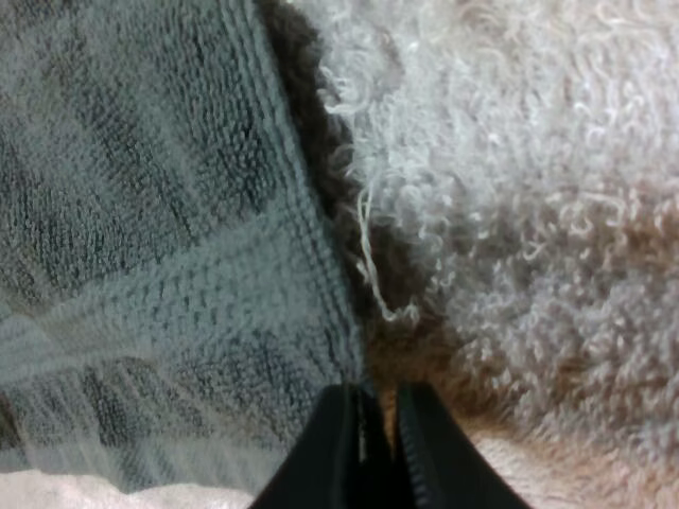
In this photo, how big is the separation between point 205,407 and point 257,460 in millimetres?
18

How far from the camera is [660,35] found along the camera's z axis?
9.0 centimetres

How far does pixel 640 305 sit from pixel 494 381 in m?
0.03

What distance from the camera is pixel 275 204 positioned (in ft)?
0.41

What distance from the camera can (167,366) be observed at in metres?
0.16

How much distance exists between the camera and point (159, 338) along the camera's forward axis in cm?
16.2

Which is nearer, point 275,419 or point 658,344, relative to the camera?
point 658,344

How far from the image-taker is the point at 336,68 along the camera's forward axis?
12.5cm

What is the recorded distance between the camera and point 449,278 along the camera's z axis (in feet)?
0.41

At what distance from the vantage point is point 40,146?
168mm

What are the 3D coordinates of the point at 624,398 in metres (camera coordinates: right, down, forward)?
(0.048, 0.023, 0.113)

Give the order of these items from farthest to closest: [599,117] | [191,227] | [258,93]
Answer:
[191,227] → [258,93] → [599,117]

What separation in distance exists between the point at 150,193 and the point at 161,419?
0.07 m

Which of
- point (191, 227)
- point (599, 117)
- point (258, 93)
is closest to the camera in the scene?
point (599, 117)

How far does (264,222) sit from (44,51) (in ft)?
0.24

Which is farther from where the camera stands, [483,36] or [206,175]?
[206,175]

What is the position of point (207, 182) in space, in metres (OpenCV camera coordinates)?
(-0.029, -0.017, 0.134)

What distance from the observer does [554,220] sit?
0.358ft

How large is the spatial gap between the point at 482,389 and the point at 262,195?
0.06 meters

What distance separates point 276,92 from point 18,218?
0.11 meters

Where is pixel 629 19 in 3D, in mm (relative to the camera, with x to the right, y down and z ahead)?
(40, -35, 92)

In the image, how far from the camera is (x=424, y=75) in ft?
0.38

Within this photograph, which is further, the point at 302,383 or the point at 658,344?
the point at 302,383
